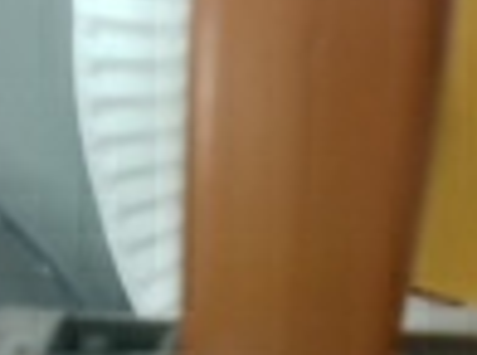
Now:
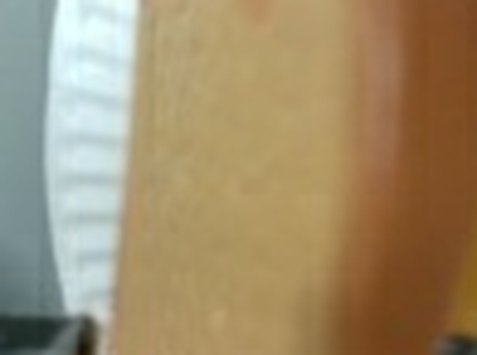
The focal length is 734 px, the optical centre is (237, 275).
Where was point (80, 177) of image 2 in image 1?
[107, 102]
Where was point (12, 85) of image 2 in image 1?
[43, 32]
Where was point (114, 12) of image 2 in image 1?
out of view
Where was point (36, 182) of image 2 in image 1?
[72, 122]
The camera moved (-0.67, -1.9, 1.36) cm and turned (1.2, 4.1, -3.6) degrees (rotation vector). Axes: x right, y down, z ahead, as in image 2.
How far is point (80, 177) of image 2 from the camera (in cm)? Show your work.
Same point in image 1: (107, 102)
Lens distortion: small
Corrected for the turn = (107, 102) rotated by (-1.2, -4.1, 3.6) degrees = (64, 106)
Parallax in y = 106 − 177 = -71 px
Pixels from centre = 106 − 275 = -169 px
Depth = (focal length × move down − pixels from centre × move ahead) / parallax = (734 × (-1.9) − (-169) × 1.36) / (-71) = (-1394.6 − (-229.84)) / (-71) = -1164.76 / (-71) = 16.4 cm
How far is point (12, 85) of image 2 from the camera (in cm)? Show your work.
Same point in image 1: (43, 32)
Lens distortion: small
Corrected for the turn = (43, 32) rotated by (-1.2, -4.1, 3.6) degrees = (3, 31)
Parallax in y = 31 − 85 = -54 px
Pixels from centre = 31 − 275 = -244 px
Depth = (focal length × move down − pixels from centre × move ahead) / parallax = (734 × (-1.9) − (-244) × 1.36) / (-54) = (-1394.6 − (-331.84)) / (-54) = -1062.76 / (-54) = 19.7 cm
